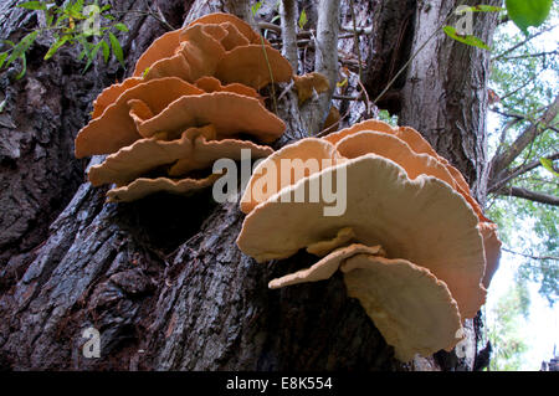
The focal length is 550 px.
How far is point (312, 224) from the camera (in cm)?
58.4
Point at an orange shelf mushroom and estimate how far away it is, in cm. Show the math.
Pixel: (379, 230)
Edges: (265, 160), (483, 297)
Apparent span = √((483 - 265)² + (297 - 160)²) = 257 px
Actual span ≈ 27.2 cm
Distance from the camera = focal length × actual span / apparent span = 550 × 27.2 / 257 = 58.2 cm
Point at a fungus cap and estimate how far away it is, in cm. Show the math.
Pixel: (379, 221)
Edges: (257, 206), (481, 241)
Apparent span = √((481 - 257)² + (241 - 206)²) = 227 px
Actual span ≈ 23.1 cm
Distance from the camera = focal length × actual span / apparent span = 550 × 23.1 / 227 = 56.0 cm
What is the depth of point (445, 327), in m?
0.584
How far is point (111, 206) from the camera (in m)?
0.849
